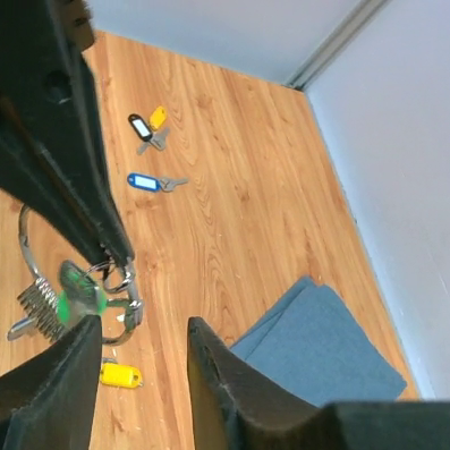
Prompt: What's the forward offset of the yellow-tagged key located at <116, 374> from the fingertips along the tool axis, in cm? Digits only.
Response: 13.5

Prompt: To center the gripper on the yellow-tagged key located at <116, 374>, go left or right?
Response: left

